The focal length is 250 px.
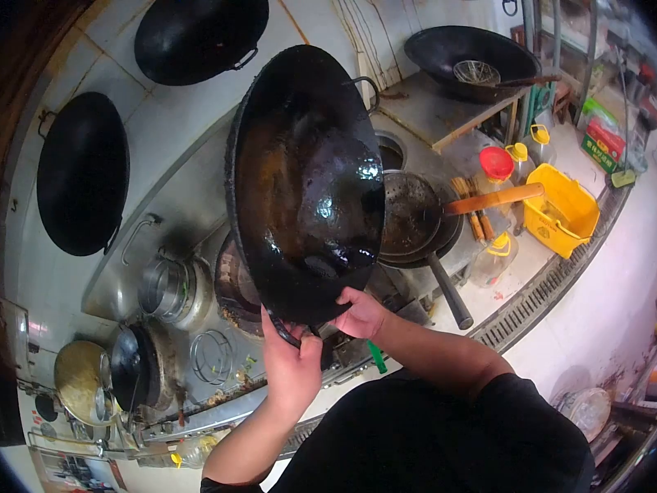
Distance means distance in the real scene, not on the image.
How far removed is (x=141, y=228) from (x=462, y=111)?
1497 mm

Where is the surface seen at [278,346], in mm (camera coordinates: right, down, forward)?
(-55, 110, 259)

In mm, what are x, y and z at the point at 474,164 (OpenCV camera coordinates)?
(901, -503, 1316)

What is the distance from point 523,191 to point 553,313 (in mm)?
1048

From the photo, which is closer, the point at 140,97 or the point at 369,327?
the point at 369,327

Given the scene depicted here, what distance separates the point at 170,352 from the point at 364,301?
1.120m

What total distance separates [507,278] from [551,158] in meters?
0.799

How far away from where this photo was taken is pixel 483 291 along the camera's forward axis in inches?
48.91

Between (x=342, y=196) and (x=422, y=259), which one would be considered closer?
(x=342, y=196)

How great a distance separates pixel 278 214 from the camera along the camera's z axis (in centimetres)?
39.7

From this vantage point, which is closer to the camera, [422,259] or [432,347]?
[432,347]

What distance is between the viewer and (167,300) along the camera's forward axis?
90.3 centimetres

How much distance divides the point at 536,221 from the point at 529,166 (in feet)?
1.069

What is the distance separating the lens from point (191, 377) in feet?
2.981

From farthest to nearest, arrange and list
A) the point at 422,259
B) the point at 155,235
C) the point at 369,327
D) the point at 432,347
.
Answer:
1. the point at 155,235
2. the point at 422,259
3. the point at 369,327
4. the point at 432,347

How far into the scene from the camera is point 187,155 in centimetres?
89.1

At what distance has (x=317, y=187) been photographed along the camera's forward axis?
17.77 inches

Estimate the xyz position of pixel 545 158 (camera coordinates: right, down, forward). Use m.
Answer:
(1.291, -0.520, 1.013)

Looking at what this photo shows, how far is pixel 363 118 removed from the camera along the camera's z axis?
0.530 m

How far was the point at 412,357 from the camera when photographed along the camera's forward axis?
39.2cm

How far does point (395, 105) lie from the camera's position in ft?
3.350

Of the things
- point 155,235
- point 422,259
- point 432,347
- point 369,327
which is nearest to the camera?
point 432,347

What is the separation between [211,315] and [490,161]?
58.14 inches
